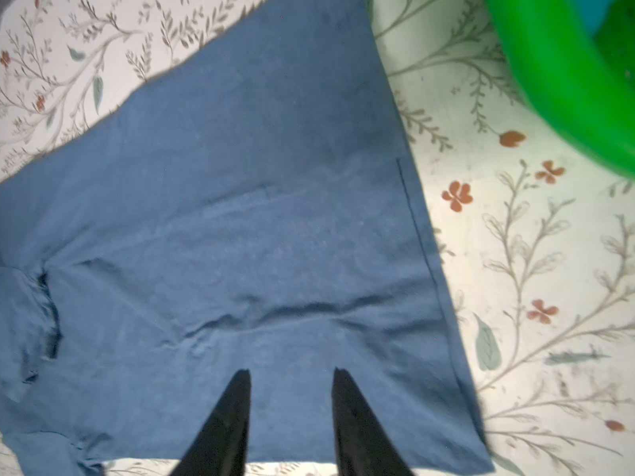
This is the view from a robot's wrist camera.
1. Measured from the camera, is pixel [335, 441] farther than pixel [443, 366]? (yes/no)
No
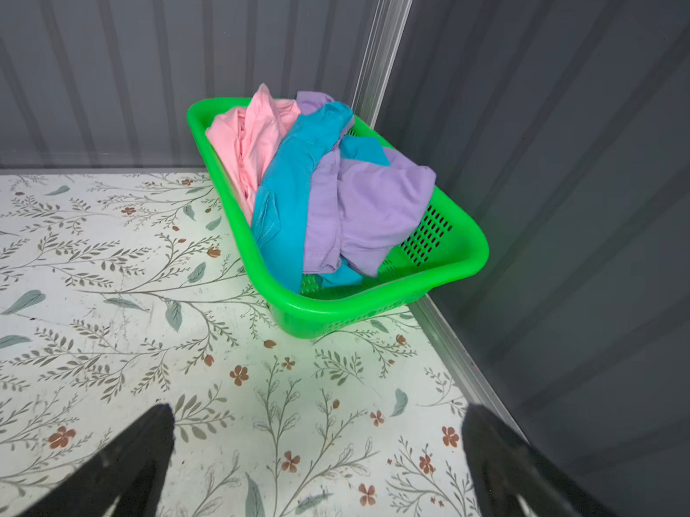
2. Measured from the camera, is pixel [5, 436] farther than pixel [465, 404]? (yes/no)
No
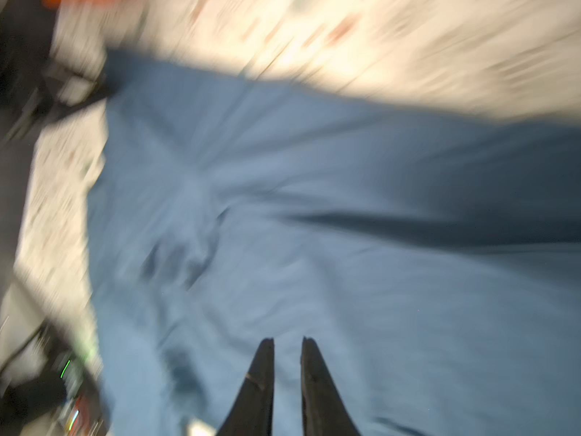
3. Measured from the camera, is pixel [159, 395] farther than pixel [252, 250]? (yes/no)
Yes
